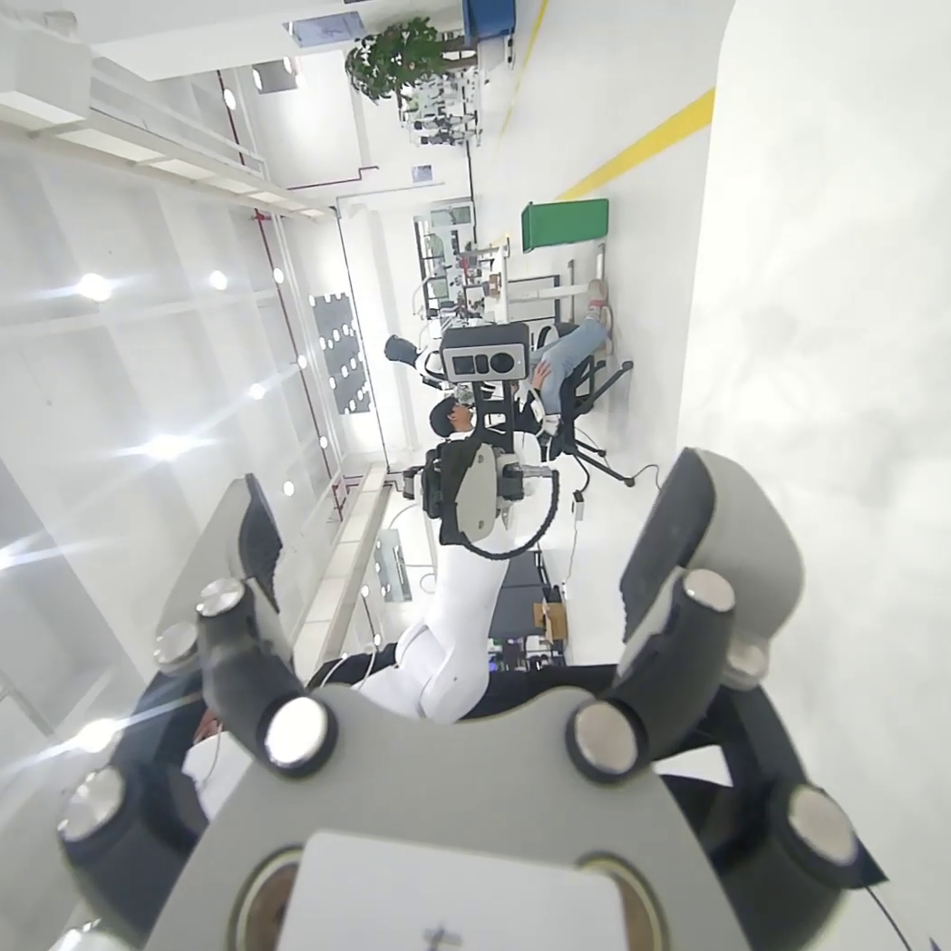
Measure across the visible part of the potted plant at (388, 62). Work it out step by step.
True size ≈ 104.5 cm
Opposite edges: (349, 79), (444, 40)
Size in the image = √((444 − 349)² + (79 − 40)²) = 103 px
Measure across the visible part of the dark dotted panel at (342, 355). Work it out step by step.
True size ≈ 205.9 cm
Opposite edges: (329, 296), (356, 413)
Size in the image = √((356 − 329)² + (413 − 296)²) = 120 px
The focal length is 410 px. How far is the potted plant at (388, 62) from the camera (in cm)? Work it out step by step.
Distance = focal length × true size ÷ size in the image = 410 × 104.5 ÷ 103 = 416.0 cm
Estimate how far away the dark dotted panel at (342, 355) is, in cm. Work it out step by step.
Distance = focal length × true size ÷ size in the image = 410 × 205.9 ÷ 120 = 703.5 cm
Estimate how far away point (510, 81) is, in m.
4.316
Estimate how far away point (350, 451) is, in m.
7.637
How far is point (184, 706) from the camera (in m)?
0.071
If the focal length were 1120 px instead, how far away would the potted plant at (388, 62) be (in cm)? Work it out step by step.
Distance = focal length × true size ÷ size in the image = 1120 × 104.5 ÷ 103 = 1136.3 cm
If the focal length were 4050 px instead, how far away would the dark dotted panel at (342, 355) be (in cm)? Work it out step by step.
Distance = focal length × true size ÷ size in the image = 4050 × 205.9 ÷ 120 = 6949.1 cm
